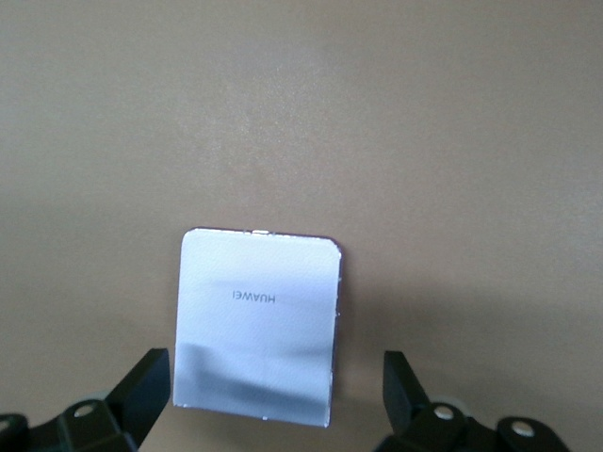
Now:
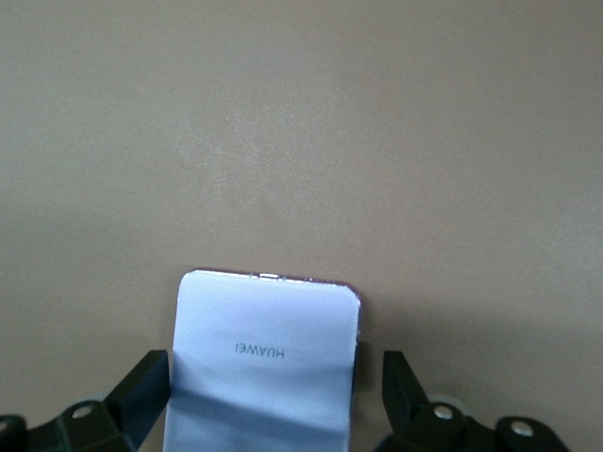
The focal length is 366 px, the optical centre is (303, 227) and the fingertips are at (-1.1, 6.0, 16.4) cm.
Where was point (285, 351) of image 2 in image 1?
[276, 296]
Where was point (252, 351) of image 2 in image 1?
[247, 298]
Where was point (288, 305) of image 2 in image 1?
[277, 257]
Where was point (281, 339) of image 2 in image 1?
[272, 286]
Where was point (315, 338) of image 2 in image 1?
[301, 285]
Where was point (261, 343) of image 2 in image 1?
[255, 290]
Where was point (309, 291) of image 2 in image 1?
[296, 244]
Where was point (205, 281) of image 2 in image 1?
[204, 237]
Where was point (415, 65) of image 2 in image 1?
[392, 35]
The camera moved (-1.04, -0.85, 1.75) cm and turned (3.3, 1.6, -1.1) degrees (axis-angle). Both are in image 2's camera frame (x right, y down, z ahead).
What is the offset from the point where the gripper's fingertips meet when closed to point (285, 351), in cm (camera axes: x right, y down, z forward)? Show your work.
Match in image 1: (276, 296)
Lens distortion: small
Corrected for the turn = (276, 296) rotated by (-3.3, -1.6, 1.1) degrees = (264, 318)
Disparity in y = 318 - 351 = -33 px
Pixels from centre = 318 - 227 = 91 px
Depth = (focal length × move down - pixels from centre × move ahead) / disparity = (366 × (-0.85) - 91 × 1.75) / (-33) = (-311.1 - 159.25) / (-33) = -470.35 / (-33) = 14.3 cm
Right of the camera = (x - centre x) × depth / focal length = (285 - 303) × 14.3 / 366 = -0.7 cm
Down from the camera = (y - centre y) × depth / focal length = (351 - 227) × 14.3 / 366 = 4.8 cm
Offset = (right, down, depth) - fingertips = (-0.7, 4.8, 14.3) - (-1.1, 6.0, 16.4) = (0.4, -1.2, -2.1) cm
Would the fingertips close on that exact spot? maybe
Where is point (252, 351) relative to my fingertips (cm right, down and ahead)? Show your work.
Match in image 1: (247, 298)
Lens distortion: small
Corrected for the turn = (247, 298) rotated by (-3.3, -1.6, 1.1) degrees = (234, 319)
Disparity in y = 319 - 351 = -32 px
Pixels from centre = 319 - 227 = 92 px
Depth = (focal length × move down - pixels from centre × move ahead) / disparity = (366 × (-0.85) - 92 × 1.75) / (-32) = (-311.1 - 161) / (-32) = -472.1 / (-32) = 14.8 cm
Right of the camera = (x - centre x) × depth / focal length = (252 - 303) × 14.8 / 366 = -2.1 cm
Down from the camera = (y - centre y) × depth / focal length = (351 - 227) × 14.8 / 366 = 5.0 cm
Offset = (right, down, depth) - fingertips = (-2.1, 5.0, 14.8) - (-1.1, 6.0, 16.4) = (-1.0, -1.0, -1.6) cm
Would the fingertips close on that exact spot? maybe
